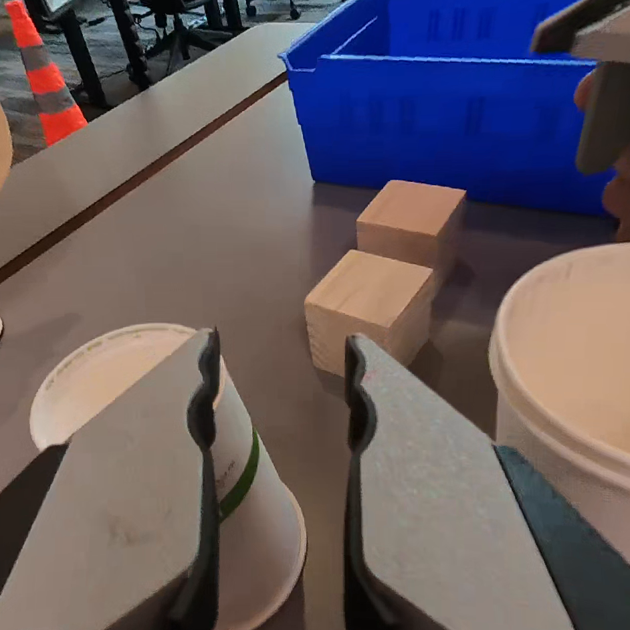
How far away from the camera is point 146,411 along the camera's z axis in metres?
0.098

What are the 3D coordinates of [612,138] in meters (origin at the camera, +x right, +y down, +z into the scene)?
(0.108, -0.061, 0.215)

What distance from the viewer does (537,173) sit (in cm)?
39.5

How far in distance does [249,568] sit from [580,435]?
0.415ft

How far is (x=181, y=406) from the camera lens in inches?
3.91

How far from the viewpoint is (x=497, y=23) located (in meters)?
0.535

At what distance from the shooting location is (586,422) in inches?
6.82

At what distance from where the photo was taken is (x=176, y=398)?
10.2 centimetres

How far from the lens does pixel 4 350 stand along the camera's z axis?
1.176 ft

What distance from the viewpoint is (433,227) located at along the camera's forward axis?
32.3cm

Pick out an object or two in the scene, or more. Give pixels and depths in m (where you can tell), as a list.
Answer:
- green band (243, 481)
- grey table (198, 188): 0.502 m
- blue bin (442, 105): 0.389 m

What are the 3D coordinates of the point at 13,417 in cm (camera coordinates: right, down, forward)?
(-18.4, 6.5, 31.0)

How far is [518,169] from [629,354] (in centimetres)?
25.2
